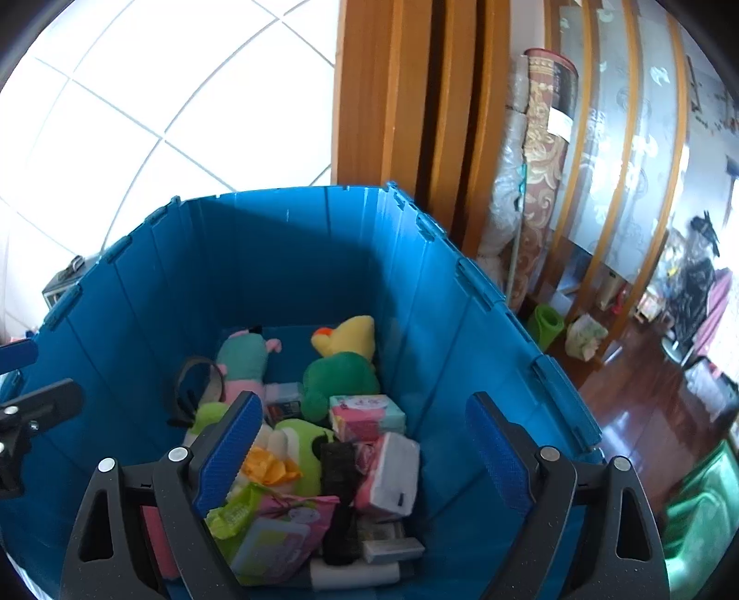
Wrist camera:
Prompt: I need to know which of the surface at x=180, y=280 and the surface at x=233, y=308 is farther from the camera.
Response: The surface at x=233, y=308

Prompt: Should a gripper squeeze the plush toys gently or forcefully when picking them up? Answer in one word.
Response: Gently

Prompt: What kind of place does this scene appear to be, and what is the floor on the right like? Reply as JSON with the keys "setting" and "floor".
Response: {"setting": "indoor room", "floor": "shiny reddish-brown"}

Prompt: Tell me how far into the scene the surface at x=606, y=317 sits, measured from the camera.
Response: 2013 mm

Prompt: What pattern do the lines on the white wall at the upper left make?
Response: A grid of large tiles

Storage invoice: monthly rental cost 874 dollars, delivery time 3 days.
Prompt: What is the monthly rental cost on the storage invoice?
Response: The monthly rental cost is 874 dollars.

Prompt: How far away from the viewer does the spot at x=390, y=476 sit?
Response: 254 mm

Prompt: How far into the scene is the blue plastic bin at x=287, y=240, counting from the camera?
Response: 495 mm

